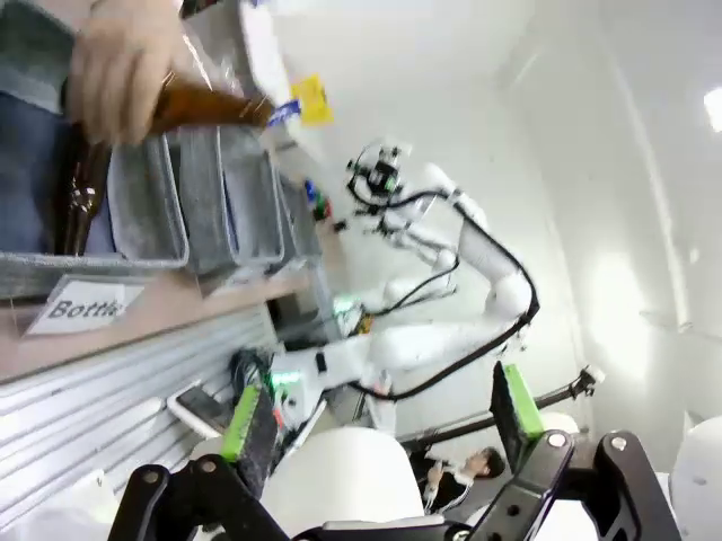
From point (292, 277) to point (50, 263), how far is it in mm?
849

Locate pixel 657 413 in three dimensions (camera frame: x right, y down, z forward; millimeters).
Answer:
(2129, 976, 2265)

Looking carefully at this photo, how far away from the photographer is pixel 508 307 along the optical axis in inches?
34.30

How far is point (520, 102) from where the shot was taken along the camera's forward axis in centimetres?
329.4

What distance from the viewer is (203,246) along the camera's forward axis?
0.507 meters

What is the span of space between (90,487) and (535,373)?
3.855 metres

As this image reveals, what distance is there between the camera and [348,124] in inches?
143.57

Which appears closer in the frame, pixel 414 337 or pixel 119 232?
pixel 119 232

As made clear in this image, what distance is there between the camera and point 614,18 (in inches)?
64.02

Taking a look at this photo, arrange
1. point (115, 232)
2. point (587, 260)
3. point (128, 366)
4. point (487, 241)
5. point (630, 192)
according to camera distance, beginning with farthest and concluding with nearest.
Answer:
point (587, 260) → point (630, 192) → point (487, 241) → point (128, 366) → point (115, 232)

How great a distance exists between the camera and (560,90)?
2.563 meters

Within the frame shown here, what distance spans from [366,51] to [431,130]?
39.36 inches

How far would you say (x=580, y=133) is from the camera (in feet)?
8.222

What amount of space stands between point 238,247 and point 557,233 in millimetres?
3382

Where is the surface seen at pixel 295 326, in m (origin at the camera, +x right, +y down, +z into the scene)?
(-0.388, 0.288, 2.372)

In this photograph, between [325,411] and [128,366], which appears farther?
[325,411]

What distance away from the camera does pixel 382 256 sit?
370.3 centimetres

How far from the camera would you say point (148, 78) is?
0.673ft

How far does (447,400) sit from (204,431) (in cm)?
340.0

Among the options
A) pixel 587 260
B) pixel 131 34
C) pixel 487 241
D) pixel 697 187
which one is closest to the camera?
pixel 131 34

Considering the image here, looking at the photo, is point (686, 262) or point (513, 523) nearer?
point (513, 523)

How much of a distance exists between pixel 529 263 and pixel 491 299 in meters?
2.895

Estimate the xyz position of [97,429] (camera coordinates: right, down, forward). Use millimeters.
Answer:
(-345, 200, 430)
